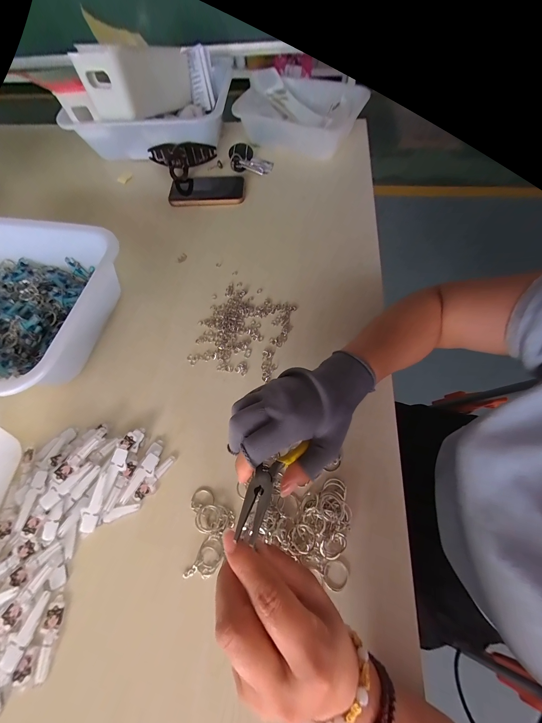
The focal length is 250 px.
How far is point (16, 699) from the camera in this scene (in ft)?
0.737

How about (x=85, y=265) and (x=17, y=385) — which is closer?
(x=17, y=385)

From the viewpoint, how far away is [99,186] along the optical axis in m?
0.616

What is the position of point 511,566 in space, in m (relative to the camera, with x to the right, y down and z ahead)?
(0.200, 0.171, 0.210)

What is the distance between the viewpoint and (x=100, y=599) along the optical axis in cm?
25.4

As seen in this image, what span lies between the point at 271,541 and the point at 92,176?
0.855 m

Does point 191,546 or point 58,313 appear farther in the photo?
point 58,313

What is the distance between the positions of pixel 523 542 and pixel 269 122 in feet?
2.398

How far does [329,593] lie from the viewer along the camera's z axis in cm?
24.3

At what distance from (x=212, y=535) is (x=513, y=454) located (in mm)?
299

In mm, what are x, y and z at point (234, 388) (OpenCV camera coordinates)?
(-49, 35, 336)

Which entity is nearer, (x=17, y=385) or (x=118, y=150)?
(x=17, y=385)

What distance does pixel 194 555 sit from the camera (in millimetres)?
261

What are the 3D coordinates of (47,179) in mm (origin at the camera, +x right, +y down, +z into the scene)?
(-628, -509, 709)

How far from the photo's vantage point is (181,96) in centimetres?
57.0

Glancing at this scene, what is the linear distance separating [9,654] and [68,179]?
3.077 feet

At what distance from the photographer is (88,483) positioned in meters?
0.288

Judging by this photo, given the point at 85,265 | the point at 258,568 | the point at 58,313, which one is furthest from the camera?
the point at 85,265

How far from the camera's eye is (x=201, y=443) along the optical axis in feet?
1.011

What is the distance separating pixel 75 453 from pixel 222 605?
0.824 feet

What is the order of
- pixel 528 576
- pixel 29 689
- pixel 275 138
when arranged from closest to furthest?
pixel 528 576 → pixel 29 689 → pixel 275 138

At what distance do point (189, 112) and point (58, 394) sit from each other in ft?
2.093

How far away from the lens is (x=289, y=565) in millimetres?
165
